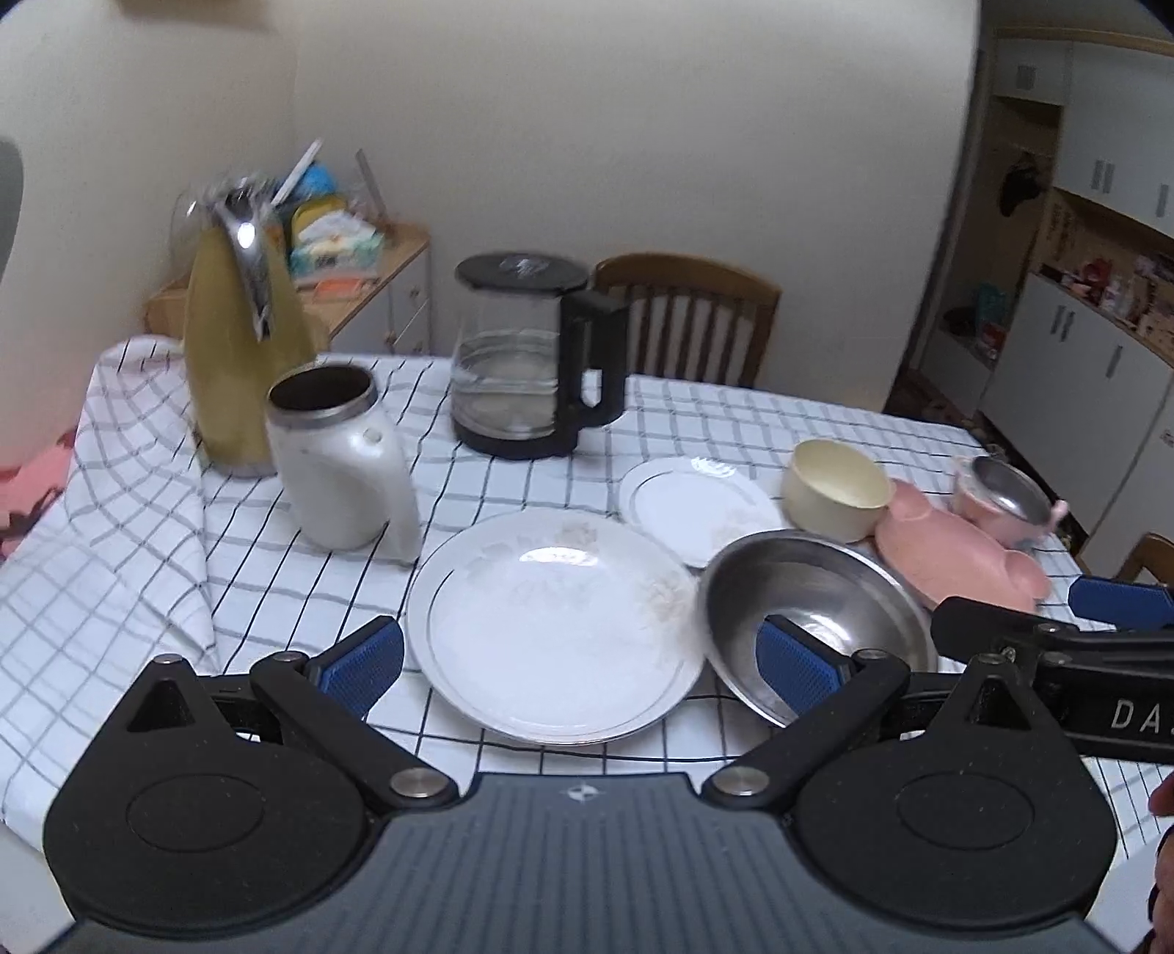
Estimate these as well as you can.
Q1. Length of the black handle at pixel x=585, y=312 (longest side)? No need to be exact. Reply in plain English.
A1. Best guess, 12 centimeters.

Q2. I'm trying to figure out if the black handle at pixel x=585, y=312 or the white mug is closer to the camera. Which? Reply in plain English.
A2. The white mug is closer to the camera.

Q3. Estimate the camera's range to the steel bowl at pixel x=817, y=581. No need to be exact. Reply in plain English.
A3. It's 41 centimeters away.

